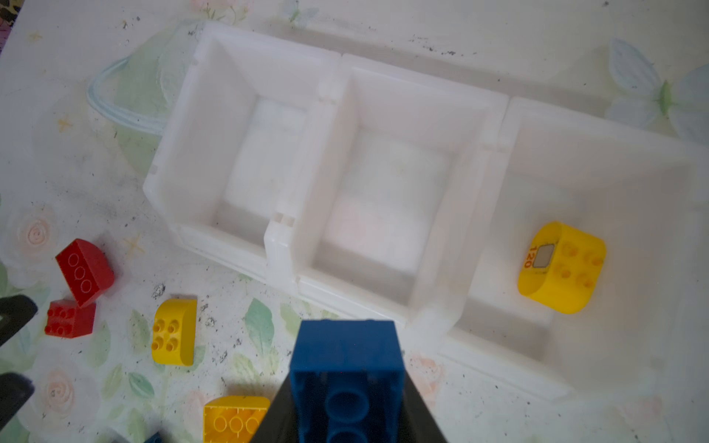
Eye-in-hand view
Input: The yellow brick at (235, 414) is how far from the red lego at (82, 260)? Round it. Reply in plain English.
Output: Straight-line distance, the red lego at (82, 260) to the yellow brick at (235, 414): 9 inches.
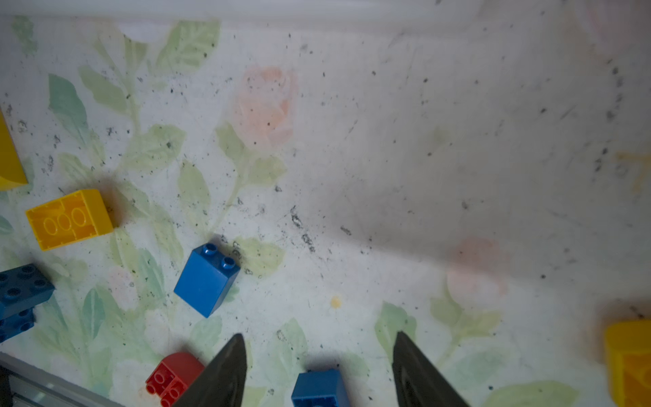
Input: The small yellow lego at (71, 219) is how far from the red lego at (177, 370)? Round it. Reply in plain English.
Output: Straight-line distance, the red lego at (177, 370) to the small yellow lego at (71, 219): 5 inches.
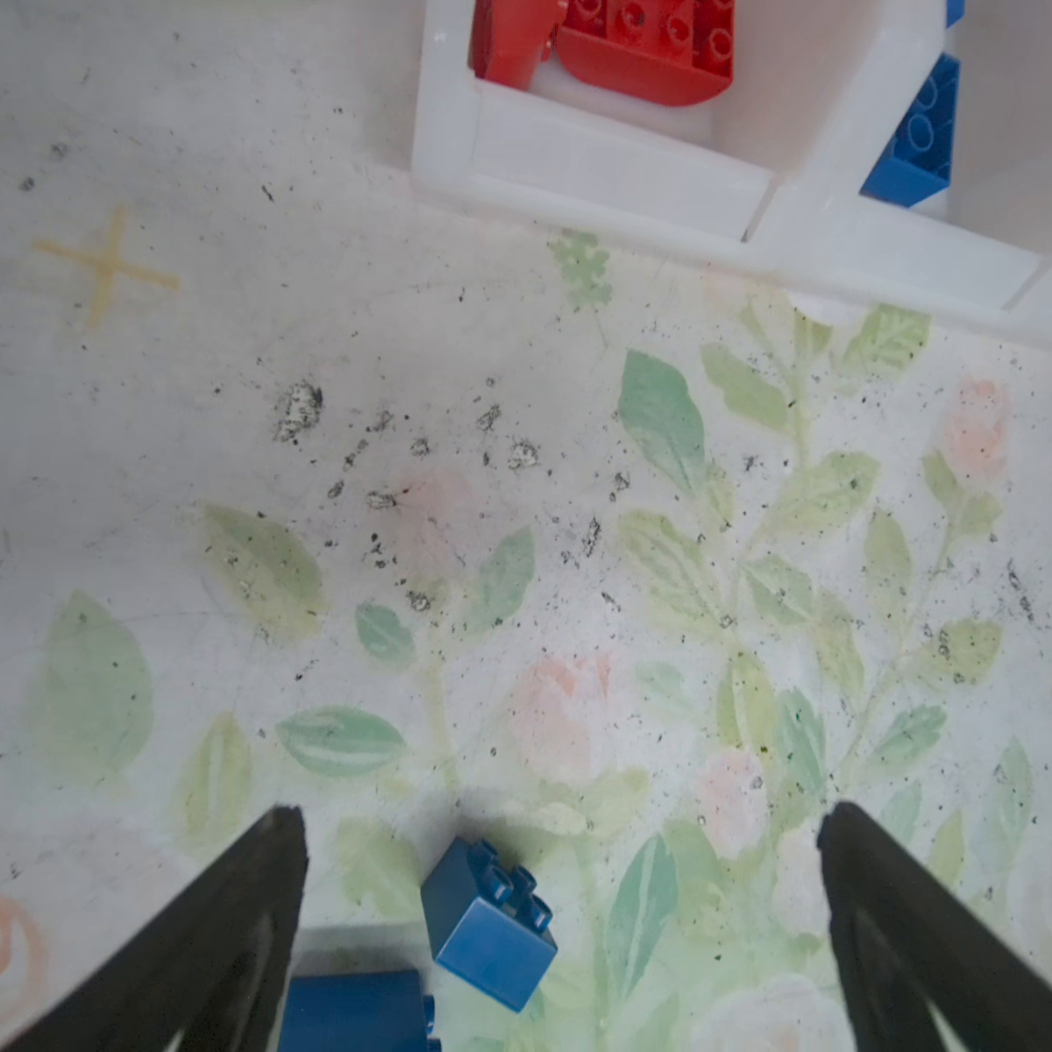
Input: The blue brick at (912, 173) is how far from the blue lego at (485, 911)? Round it. Reply in plain English.
Output: Straight-line distance, the blue lego at (485, 911) to the blue brick at (912, 173): 11 inches.
